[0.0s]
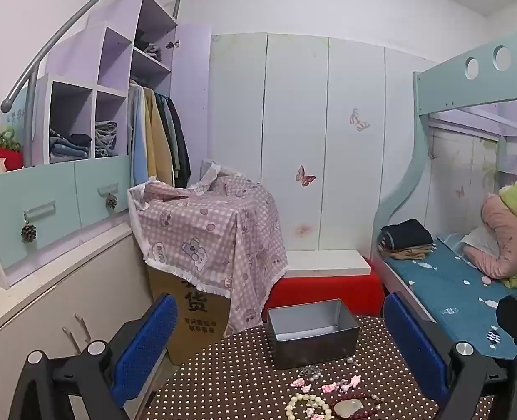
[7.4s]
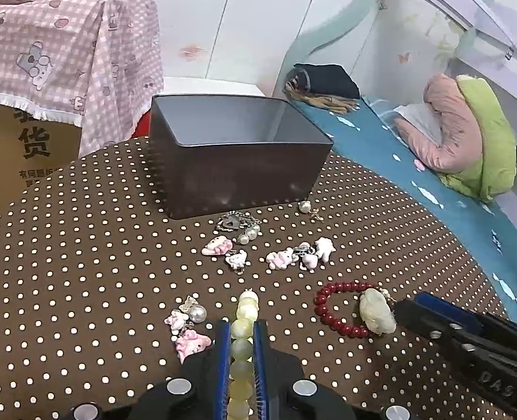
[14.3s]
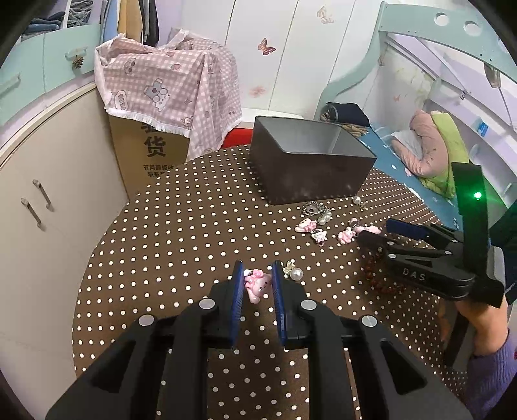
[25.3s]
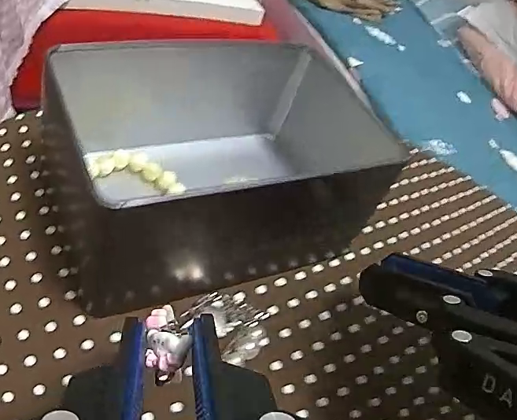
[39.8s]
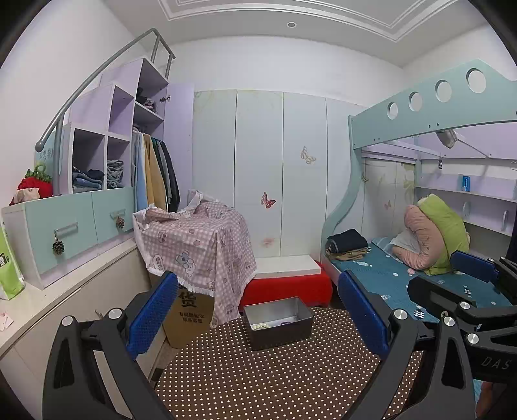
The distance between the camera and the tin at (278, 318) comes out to forty-eight centimetres.
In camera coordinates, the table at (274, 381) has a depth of twenty-eight centimetres.
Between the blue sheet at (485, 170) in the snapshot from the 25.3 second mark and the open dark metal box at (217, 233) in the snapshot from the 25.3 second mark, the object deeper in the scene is the blue sheet.
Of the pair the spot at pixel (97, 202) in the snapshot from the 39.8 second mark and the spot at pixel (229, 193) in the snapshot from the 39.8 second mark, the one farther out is the spot at pixel (229, 193) in the snapshot from the 39.8 second mark.
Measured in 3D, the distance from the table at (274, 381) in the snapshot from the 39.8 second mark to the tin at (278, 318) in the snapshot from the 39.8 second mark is twenty centimetres.
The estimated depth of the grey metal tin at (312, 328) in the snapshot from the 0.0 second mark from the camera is forty-six centimetres.
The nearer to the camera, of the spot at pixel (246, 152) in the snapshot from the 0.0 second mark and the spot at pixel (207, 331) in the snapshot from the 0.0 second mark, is the spot at pixel (207, 331) in the snapshot from the 0.0 second mark.
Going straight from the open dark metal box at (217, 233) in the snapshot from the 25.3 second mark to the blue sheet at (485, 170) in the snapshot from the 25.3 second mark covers ninety-seven centimetres.
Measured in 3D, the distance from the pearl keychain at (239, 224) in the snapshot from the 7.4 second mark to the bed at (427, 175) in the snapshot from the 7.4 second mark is one hundred thirty centimetres.
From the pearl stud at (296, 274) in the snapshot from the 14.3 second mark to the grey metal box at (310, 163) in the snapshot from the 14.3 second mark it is eleven centimetres.
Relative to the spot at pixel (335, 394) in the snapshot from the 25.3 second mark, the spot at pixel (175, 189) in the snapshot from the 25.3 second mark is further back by four centimetres.
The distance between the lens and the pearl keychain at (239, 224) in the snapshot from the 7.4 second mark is twenty-five centimetres.
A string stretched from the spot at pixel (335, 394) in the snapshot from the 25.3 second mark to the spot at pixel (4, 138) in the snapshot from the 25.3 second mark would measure twenty-one centimetres.
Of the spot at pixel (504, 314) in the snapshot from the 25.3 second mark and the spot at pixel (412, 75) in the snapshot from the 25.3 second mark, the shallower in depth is the spot at pixel (504, 314) in the snapshot from the 25.3 second mark.
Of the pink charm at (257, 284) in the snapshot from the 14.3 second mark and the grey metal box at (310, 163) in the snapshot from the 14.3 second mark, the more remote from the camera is the grey metal box.
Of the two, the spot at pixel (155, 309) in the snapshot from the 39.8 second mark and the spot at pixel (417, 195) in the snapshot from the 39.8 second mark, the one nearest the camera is the spot at pixel (155, 309) in the snapshot from the 39.8 second mark.
